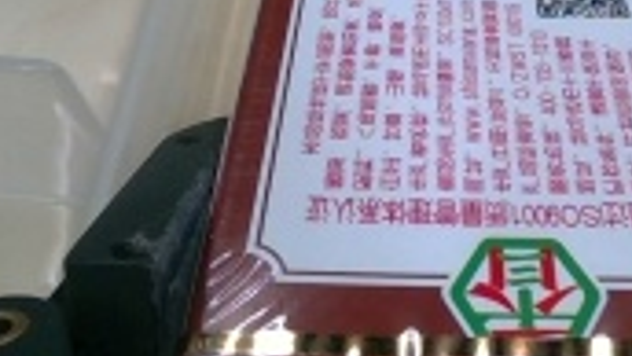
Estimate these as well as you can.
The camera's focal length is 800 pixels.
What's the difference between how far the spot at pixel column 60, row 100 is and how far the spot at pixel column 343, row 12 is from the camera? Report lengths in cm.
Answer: About 6.7cm.
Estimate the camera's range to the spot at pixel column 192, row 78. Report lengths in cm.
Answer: Maybe 21.6cm.
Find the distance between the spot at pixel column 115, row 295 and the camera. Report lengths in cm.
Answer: 6.6cm or so.
